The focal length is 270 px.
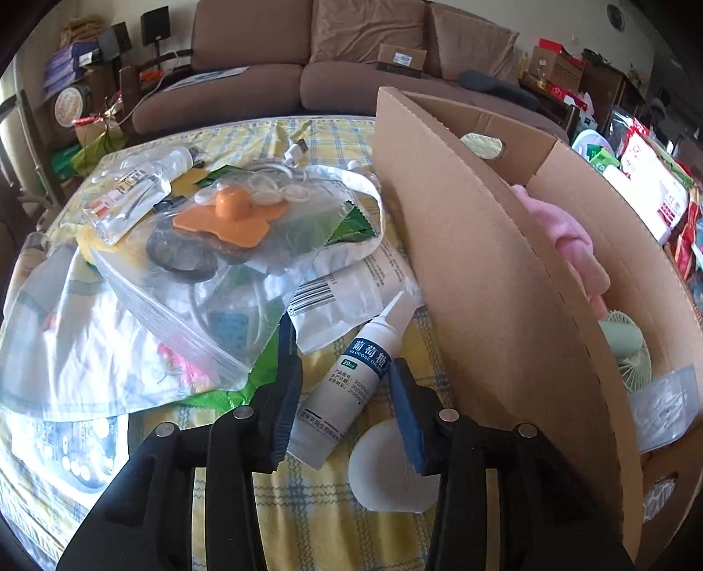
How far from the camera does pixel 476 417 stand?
10.3cm

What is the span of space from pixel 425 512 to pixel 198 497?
0.11 meters

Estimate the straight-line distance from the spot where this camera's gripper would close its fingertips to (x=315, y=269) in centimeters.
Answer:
5.2

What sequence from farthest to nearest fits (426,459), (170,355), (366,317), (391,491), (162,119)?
(162,119) → (366,317) → (170,355) → (391,491) → (426,459)

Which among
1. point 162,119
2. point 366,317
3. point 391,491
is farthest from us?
point 162,119

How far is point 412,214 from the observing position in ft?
0.54

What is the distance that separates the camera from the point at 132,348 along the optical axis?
0.353 feet

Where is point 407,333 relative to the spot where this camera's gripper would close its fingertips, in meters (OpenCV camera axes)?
(0.035, -0.013, 0.021)

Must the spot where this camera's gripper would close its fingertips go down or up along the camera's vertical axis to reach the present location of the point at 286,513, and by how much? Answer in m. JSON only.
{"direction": "down", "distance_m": 0.061}

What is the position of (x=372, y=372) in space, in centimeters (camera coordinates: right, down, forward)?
(1.2, 3.5, 11.4)

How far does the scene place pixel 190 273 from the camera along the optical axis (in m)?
0.10

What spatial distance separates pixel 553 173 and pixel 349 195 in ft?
0.85

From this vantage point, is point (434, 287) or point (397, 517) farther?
point (434, 287)

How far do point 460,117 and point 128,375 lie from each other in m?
0.32

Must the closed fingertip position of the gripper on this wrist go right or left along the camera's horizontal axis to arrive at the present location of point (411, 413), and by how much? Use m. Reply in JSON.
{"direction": "right", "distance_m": 0.021}

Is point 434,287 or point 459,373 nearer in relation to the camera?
point 459,373

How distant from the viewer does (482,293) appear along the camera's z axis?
0.319 ft

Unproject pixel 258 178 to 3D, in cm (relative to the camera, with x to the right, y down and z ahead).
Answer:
(-5.4, -7.0, 15.2)

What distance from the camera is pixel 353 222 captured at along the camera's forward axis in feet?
0.52

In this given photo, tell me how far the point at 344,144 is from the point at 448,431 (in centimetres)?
30.8

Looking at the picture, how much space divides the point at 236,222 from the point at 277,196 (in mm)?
32

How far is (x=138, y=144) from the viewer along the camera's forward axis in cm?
67.0

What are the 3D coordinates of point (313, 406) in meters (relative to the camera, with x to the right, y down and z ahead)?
(-0.013, 0.048, 0.106)

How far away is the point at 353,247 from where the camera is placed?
0.15 meters

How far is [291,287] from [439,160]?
0.10 metres

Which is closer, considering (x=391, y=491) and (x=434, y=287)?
(x=391, y=491)

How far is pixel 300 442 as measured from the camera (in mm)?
97
